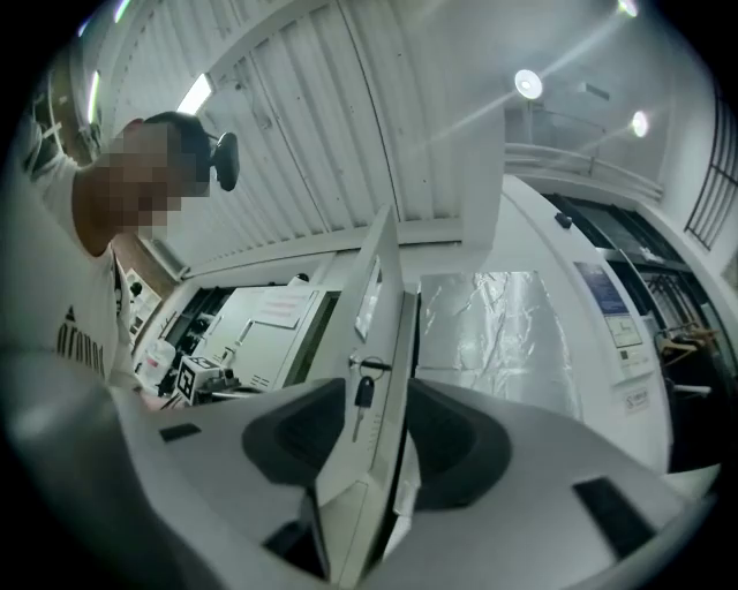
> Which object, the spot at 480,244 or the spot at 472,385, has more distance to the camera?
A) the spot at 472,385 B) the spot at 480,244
B
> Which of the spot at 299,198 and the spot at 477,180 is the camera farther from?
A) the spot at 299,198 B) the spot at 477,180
A
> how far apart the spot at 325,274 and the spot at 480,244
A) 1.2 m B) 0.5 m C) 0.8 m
A
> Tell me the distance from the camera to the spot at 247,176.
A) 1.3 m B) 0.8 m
A
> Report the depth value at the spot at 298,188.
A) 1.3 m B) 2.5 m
A
